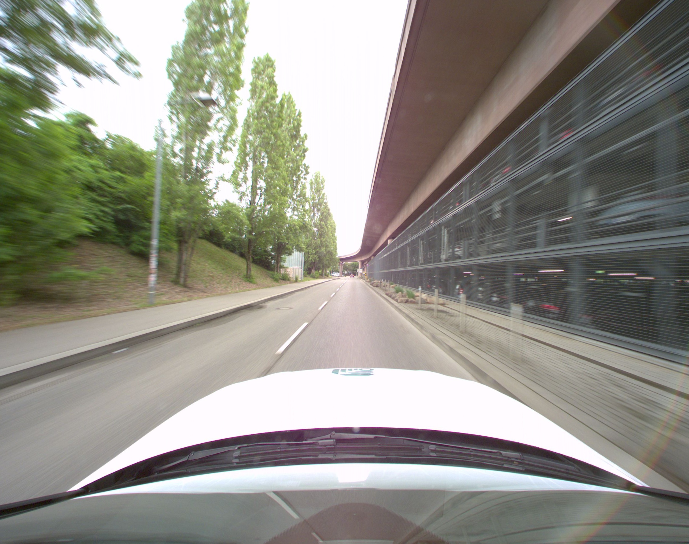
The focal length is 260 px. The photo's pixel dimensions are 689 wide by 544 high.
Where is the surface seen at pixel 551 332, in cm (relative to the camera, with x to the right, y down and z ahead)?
(502, 152, 641)

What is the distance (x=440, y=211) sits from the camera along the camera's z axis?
613 inches

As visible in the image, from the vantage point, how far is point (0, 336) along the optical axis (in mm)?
5268

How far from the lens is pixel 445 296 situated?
14033mm

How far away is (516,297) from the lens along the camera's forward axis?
314 inches

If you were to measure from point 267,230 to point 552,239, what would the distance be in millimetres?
22448

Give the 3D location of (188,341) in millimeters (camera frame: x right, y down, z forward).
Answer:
(-3645, 1577, 5830)

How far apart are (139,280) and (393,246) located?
27.3 m

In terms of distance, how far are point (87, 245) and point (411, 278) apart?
21.2 m

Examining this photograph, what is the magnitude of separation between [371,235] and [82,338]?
57.9 m

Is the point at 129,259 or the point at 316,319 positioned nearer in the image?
the point at 316,319

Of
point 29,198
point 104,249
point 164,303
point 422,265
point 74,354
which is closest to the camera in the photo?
point 74,354

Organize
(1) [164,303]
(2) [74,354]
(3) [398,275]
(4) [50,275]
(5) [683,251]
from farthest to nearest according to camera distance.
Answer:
(3) [398,275] → (1) [164,303] → (4) [50,275] → (5) [683,251] → (2) [74,354]

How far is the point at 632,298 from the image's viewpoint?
15.1ft

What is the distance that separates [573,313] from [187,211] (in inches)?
648

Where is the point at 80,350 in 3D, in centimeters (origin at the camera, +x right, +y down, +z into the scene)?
(-469, 139, 450)

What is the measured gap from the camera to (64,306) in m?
8.61

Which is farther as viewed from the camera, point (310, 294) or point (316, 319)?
point (310, 294)

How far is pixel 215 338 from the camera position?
19.9ft

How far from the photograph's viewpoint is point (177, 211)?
13.4m

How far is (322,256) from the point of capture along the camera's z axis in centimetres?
6505

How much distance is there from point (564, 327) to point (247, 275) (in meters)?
24.1

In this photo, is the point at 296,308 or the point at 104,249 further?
the point at 104,249
